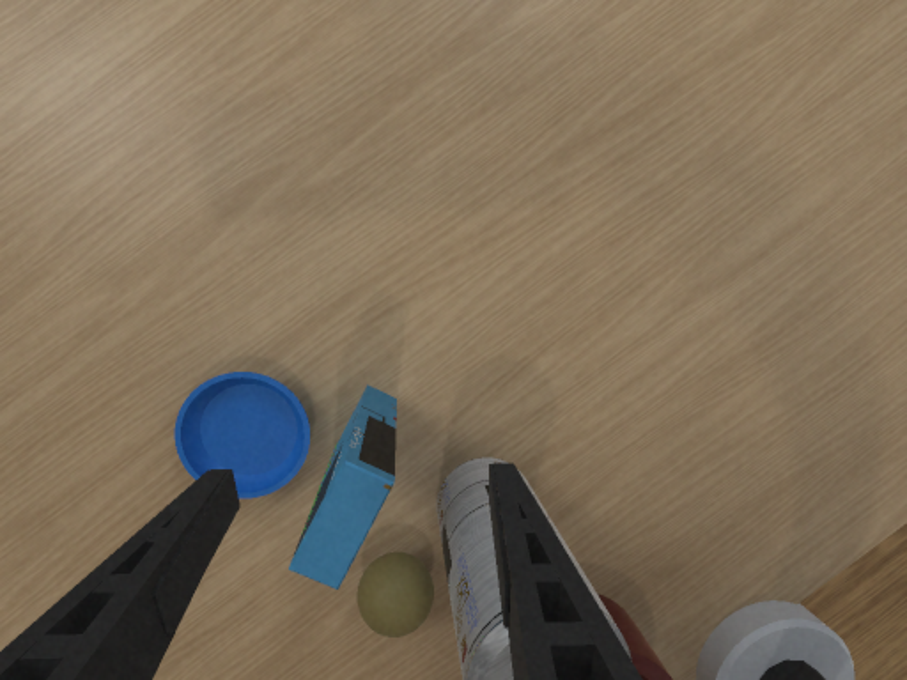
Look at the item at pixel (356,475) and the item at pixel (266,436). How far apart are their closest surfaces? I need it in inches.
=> 0.5 in
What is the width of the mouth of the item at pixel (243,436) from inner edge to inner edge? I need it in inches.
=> 2.3 in
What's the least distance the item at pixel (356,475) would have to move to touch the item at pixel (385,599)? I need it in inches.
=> 1.8 in
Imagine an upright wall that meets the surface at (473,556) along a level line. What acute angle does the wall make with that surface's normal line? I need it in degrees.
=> 90°
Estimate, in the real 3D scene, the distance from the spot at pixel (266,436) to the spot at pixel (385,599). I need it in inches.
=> 4.0 in
